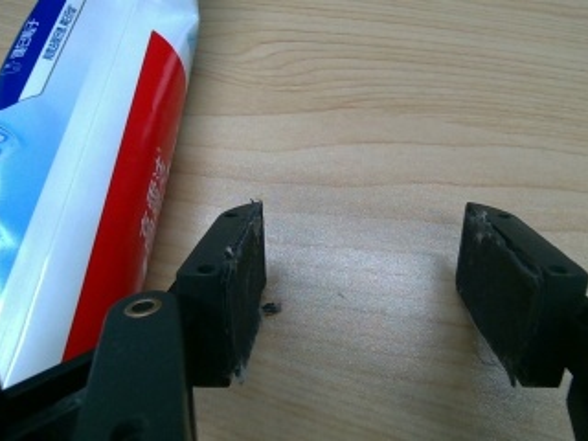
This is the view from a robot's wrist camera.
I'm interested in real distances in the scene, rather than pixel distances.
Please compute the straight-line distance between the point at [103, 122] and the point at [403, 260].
around 0.09 m

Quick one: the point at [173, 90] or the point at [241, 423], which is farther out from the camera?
the point at [173, 90]

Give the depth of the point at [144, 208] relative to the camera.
around 0.10 m

